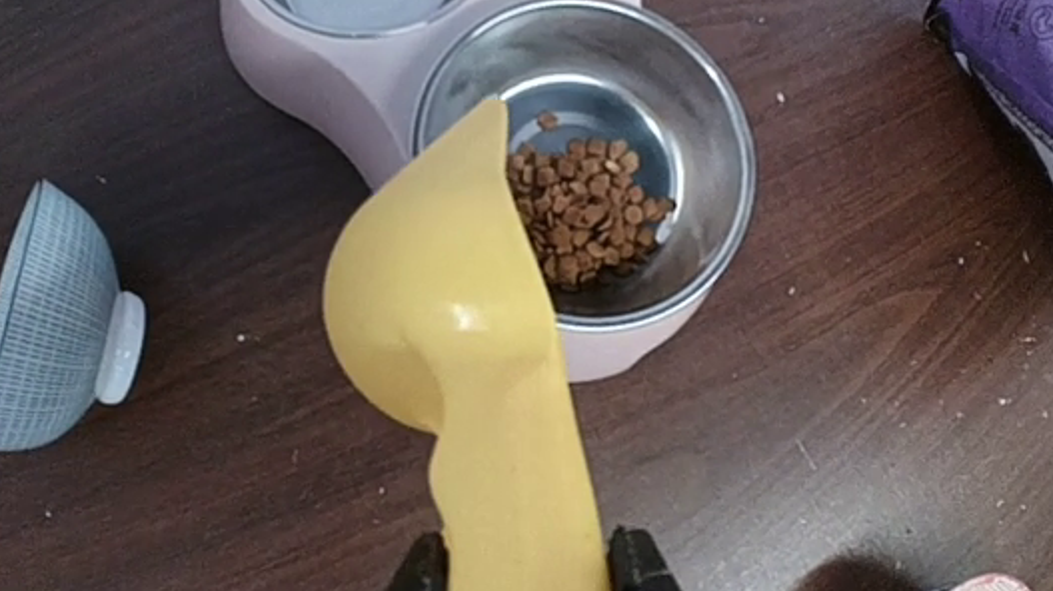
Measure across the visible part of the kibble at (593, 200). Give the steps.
Physical span: about 6.4 cm
Edge pixels: (573, 140), (619, 276)
Span in the image = sqrt((619 - 573)^2 + (276 - 140)^2) = 144 px
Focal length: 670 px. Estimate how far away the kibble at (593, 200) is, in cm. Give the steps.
Distance from the camera = focal length * physical span / span in the image = 670 * 6.4 / 144 = 29.8 cm
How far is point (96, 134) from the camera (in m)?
0.30
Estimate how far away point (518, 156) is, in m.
0.29
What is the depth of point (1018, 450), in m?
0.32
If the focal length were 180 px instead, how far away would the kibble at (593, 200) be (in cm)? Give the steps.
Distance from the camera = focal length * physical span / span in the image = 180 * 6.4 / 144 = 8.0 cm
